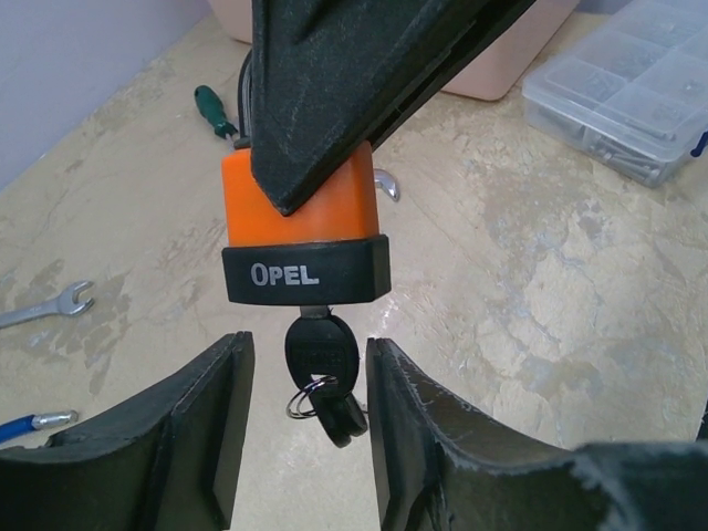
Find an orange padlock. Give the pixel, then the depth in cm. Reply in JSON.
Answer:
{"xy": [302, 216], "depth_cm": 11.6}

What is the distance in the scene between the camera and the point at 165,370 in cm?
36.1

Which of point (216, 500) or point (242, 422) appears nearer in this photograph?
point (216, 500)

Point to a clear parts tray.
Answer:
[654, 77]

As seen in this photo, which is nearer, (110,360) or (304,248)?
(304,248)

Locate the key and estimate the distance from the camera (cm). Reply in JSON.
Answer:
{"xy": [322, 352], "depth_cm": 12.6}

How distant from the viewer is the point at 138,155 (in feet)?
1.751

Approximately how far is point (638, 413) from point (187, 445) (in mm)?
287

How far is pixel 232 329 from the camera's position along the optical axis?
0.371m

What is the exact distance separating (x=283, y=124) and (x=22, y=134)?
0.608m

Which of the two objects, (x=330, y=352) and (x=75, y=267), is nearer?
(x=330, y=352)

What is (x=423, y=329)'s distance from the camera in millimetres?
339

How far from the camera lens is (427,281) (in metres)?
0.362

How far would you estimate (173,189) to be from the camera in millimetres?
485

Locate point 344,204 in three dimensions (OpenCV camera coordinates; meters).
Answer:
(-0.002, -0.014, 0.113)

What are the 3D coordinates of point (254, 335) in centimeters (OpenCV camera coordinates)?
(-7.7, 5.4, 36.3)

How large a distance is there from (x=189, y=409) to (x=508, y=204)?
34.9 cm

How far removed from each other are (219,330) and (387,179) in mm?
192

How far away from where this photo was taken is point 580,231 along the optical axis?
0.360 meters

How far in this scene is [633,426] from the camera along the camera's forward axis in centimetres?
27.8
